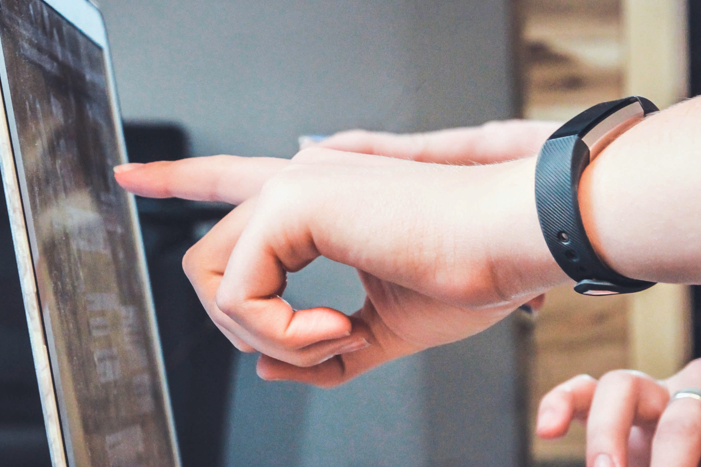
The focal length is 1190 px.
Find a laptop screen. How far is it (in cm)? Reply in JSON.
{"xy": [84, 256], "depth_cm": 41.6}
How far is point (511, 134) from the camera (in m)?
0.550
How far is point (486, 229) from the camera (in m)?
0.367
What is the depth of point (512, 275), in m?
0.374
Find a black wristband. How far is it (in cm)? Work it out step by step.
Pixel: (565, 196)
Edges: (575, 290), (587, 109)
Span in pixels = √((587 - 575)² + (290 - 109)²) = 181 px
Actual span ≈ 5.5 cm
Depth = focal length · actual span / span in pixels = 1190 · 5.5 / 181 = 36.2 cm
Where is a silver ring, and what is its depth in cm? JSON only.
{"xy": [699, 397], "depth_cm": 44.0}
